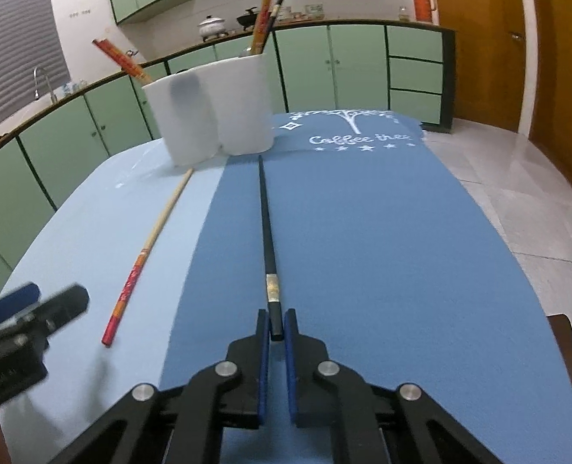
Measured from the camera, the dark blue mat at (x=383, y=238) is 18 cm away.
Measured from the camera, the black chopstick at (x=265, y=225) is 20 cm away.
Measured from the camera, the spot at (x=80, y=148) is 115 cm away.
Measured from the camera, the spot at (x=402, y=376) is 11 cm away.
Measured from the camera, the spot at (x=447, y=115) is 147 cm away.
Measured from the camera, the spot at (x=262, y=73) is 26 cm away.
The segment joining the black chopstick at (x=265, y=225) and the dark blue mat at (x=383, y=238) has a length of 9 cm.
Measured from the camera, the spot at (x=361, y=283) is 16 cm away.
